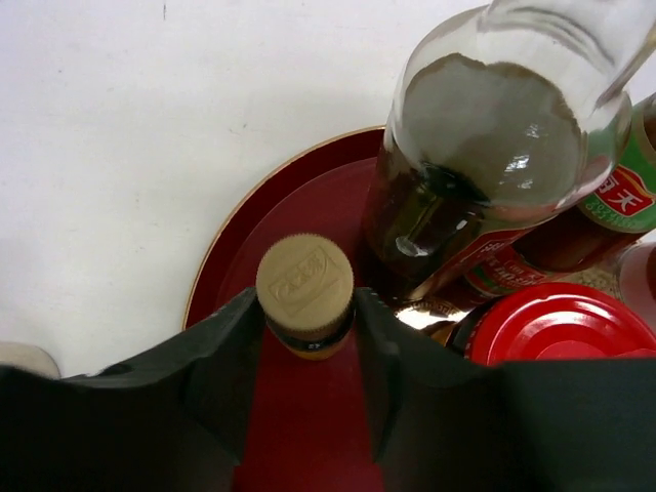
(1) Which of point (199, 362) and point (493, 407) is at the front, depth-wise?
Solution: Point (493, 407).
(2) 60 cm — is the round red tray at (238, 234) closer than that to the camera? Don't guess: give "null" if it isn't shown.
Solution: Yep.
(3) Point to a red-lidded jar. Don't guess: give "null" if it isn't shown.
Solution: (559, 323)
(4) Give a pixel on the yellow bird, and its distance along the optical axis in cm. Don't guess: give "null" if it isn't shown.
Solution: null
